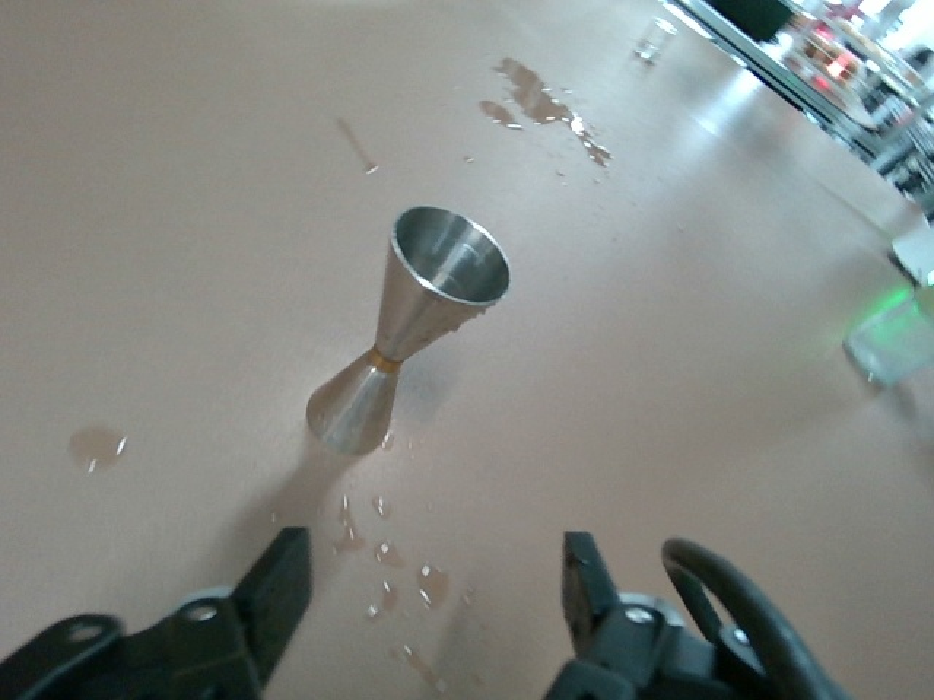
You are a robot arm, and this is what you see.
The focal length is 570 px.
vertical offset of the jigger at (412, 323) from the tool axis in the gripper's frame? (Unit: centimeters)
7.0 cm up

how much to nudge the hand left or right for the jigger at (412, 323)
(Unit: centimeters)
1.1 cm to the left

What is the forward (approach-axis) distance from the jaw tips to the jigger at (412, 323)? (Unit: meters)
0.047 m

